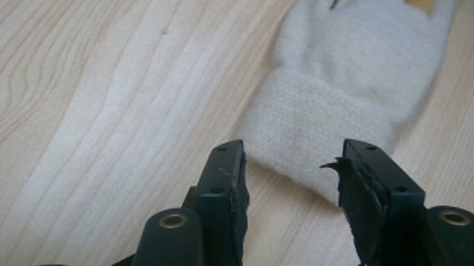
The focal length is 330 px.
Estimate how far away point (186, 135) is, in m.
0.176
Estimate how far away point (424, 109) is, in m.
0.203
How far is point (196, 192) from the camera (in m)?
0.079
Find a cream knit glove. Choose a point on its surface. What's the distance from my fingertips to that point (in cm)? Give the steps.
Where the fingertips would meet: pixel (286, 159), depth ≈ 10.8 cm
Cream knit glove: pixel (360, 49), depth ≈ 17.3 cm
Ahead = object depth - fingertip depth = 17.3 - 10.8 = 6.5 cm
Right of the fingertips ≈ 4.2 cm
Down from the fingertips ≈ -6.2 cm
Distance = √(ahead² + right² + down²) = √(6.5² + 4.2² + (-6.2)²) = 9.9 cm
